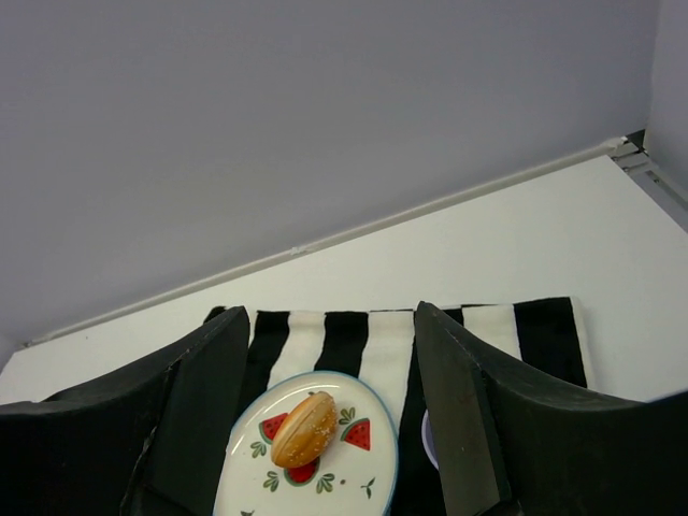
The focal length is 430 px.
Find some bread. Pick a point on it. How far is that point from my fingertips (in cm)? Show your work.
Where the fingertips would meet: pixel (331, 315), depth ~ 14.9 cm
Bread: pixel (304, 435), depth ~ 41.3 cm
Ahead = object depth - fingertip depth = 41.3 - 14.9 = 26.4 cm
Right of the fingertips ~ -3.5 cm
Down from the fingertips ~ 15.2 cm
Total distance = sqrt(ahead**2 + right**2 + down**2) = sqrt(26.4**2 + (-3.5)**2 + 15.2**2) = 30.7 cm
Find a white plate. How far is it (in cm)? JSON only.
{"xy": [355, 478], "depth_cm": 40.6}
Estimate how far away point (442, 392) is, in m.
0.110
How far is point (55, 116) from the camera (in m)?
0.546
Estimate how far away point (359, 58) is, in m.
0.521
